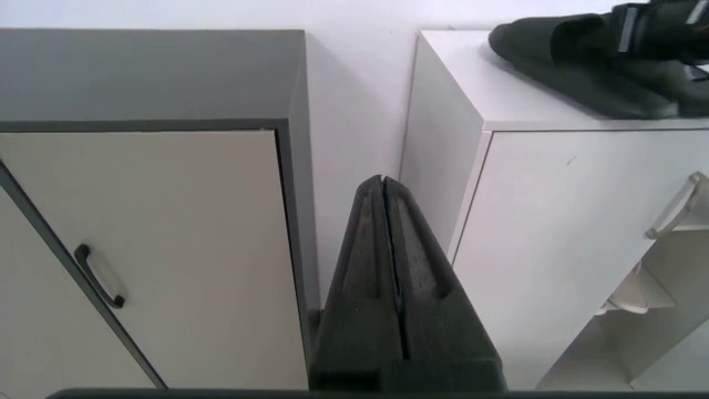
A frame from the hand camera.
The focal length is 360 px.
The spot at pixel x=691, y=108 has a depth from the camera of 27.4cm.
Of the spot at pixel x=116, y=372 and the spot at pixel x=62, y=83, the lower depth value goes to the spot at pixel x=62, y=83.
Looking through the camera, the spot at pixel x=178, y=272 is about 37.8cm away.
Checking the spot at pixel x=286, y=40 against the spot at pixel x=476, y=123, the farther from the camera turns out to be the spot at pixel x=286, y=40.
